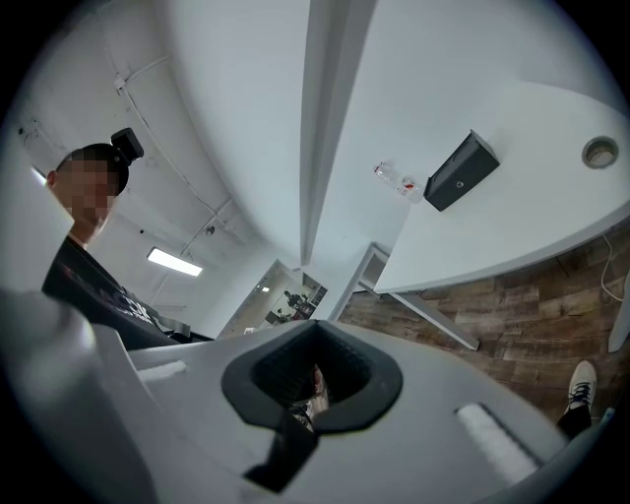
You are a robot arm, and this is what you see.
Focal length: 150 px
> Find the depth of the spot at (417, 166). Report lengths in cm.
Roughly 60.3 cm.
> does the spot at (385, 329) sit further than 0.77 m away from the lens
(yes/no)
Yes.
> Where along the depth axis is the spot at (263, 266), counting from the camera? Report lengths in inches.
Depth: 145.5 in.
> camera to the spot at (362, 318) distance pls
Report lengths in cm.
The depth is 215.0 cm.
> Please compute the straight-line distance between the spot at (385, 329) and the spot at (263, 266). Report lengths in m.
I'd say 3.129 m.
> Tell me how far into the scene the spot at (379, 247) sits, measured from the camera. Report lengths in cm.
Its depth is about 135.6 cm.
